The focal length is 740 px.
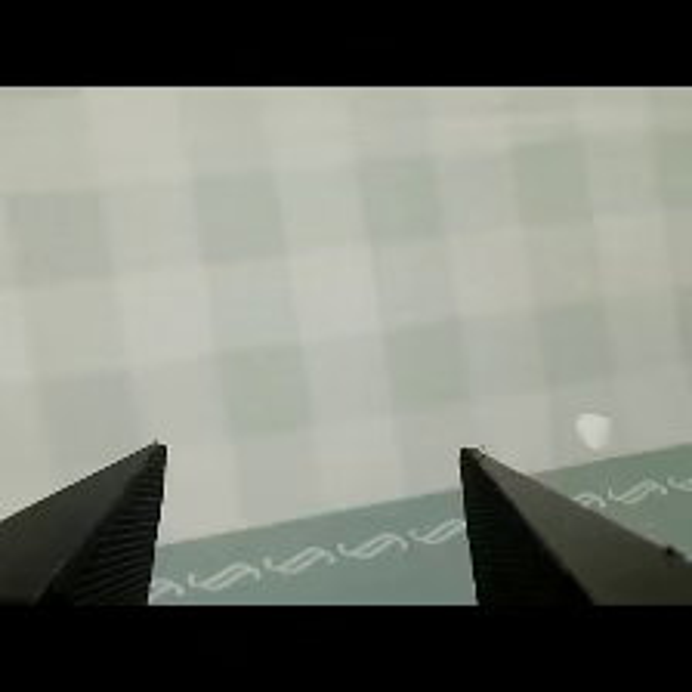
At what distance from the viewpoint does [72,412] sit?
1.063 feet

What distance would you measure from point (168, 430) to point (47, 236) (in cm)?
10.0

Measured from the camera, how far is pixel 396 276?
355 mm

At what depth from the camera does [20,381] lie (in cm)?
32.0

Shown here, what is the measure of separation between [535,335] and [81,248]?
21.9 centimetres

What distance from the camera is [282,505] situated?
33.9cm

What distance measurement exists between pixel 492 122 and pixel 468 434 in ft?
0.51

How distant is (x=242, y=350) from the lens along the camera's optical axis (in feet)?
1.11

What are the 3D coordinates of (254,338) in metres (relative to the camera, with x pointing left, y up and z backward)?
(0.031, 0.009, -0.340)

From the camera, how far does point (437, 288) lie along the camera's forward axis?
35.8cm

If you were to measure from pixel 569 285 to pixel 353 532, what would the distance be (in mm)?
163

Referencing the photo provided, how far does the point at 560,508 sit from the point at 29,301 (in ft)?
0.92

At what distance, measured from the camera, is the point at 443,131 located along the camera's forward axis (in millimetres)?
362

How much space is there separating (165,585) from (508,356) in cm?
19.3

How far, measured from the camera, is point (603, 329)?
1.228ft

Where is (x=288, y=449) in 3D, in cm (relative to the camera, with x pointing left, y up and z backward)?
(1.5, -4.2, -34.1)

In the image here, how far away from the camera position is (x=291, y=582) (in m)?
0.34

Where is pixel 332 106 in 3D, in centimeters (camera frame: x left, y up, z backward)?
(-0.4, 11.9, -35.1)
